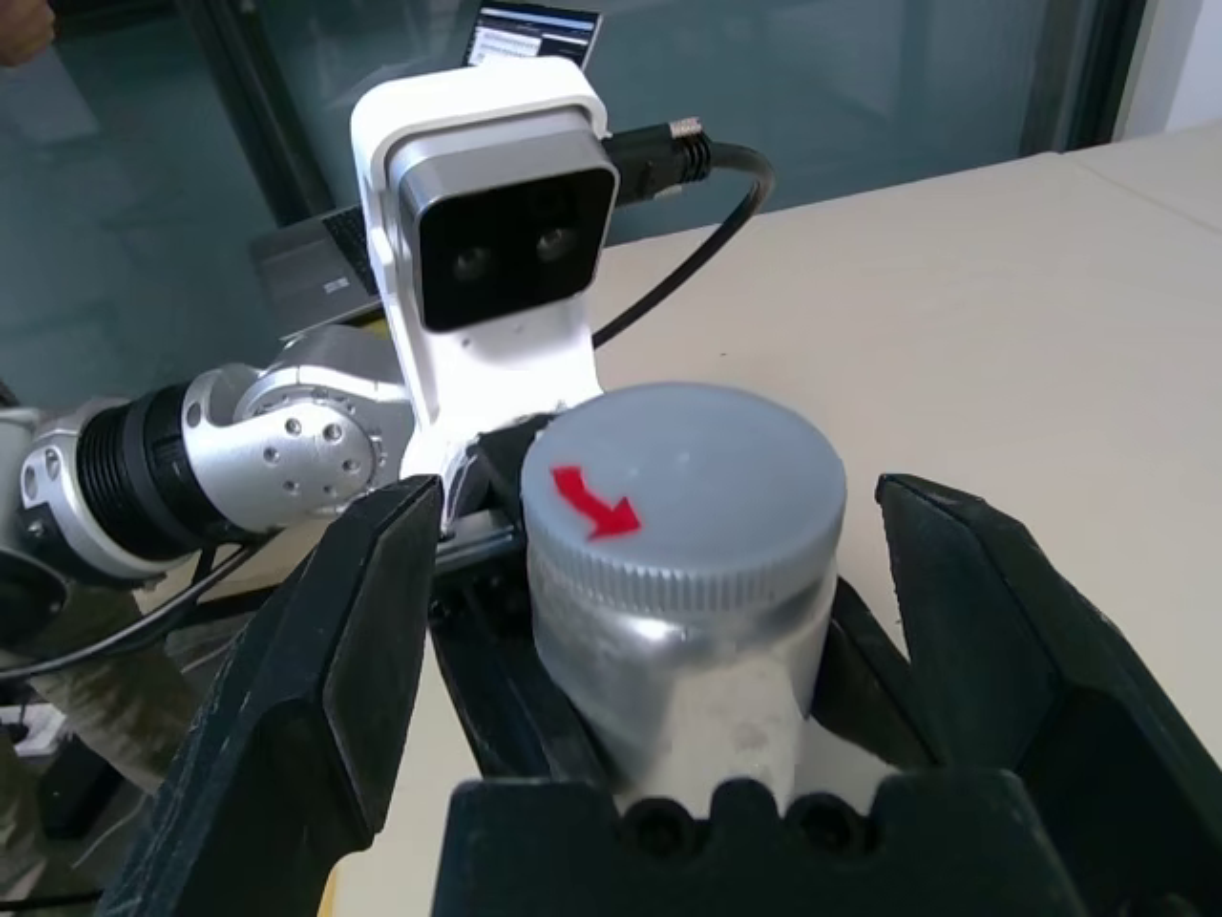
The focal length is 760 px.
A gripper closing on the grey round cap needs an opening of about 5 cm.
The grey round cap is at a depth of 11 cm.
